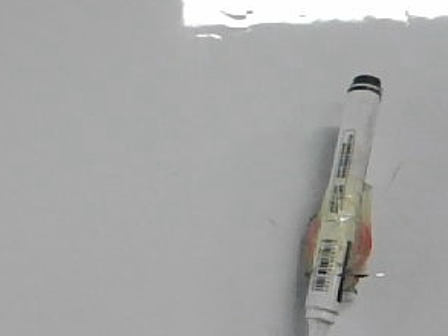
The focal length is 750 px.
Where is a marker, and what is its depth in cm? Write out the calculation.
Location: (340, 231)
Endpoints: (312, 220), (370, 224)
Apparent size = sqrt((370 - 312)^2 + (224 - 220)^2) = 58 px
Real size: about 2.6 cm
Distance = focal length * real size / apparent size = 750 * 2.6 / 58 = 33.6 cm
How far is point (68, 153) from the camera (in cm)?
36.4
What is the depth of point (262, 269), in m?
0.348
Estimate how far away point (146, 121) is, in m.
0.369
